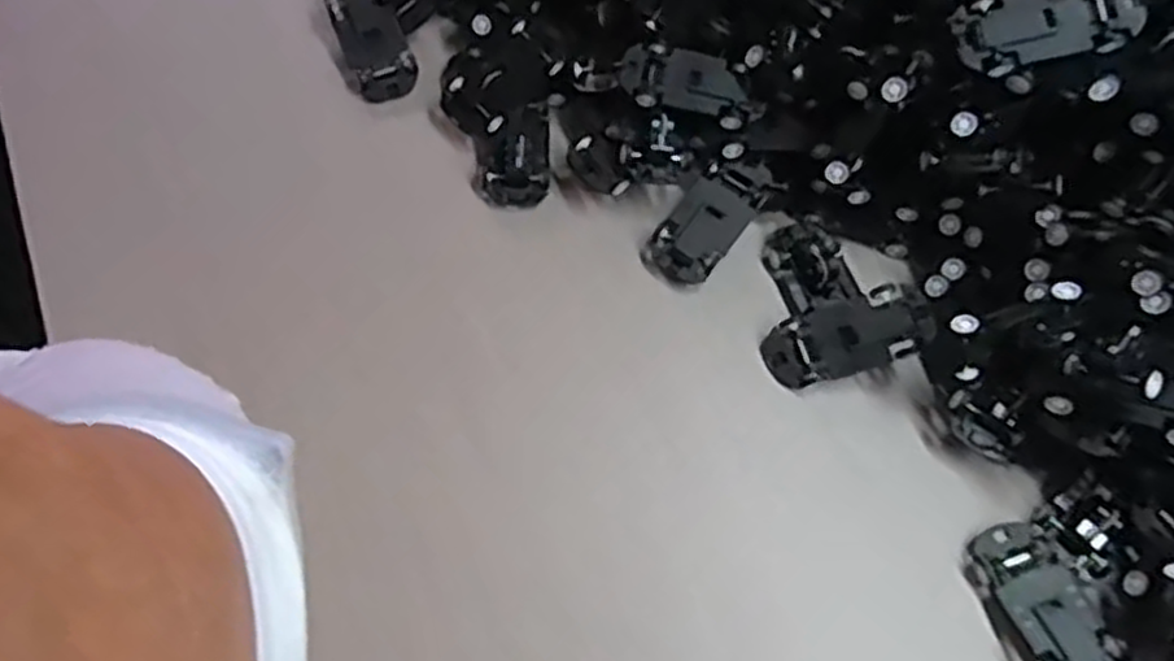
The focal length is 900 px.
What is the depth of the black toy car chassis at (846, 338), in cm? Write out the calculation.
Edge pixels: (762, 360), (930, 316)
Actual size ≈ 7.3 cm
Size in the image = √((930 − 762)² + (360 − 316)²) = 174 px
Distance = focal length × actual size / size in the image = 900 × 7.3 / 174 = 37.8 cm
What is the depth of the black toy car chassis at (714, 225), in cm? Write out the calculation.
Edge pixels: (762, 166), (665, 282)
Actual size ≈ 6.6 cm
Size in the image = √((762 − 665)² + (282 − 166)²) = 151 px
Distance = focal length × actual size / size in the image = 900 × 6.6 / 151 = 39.3 cm
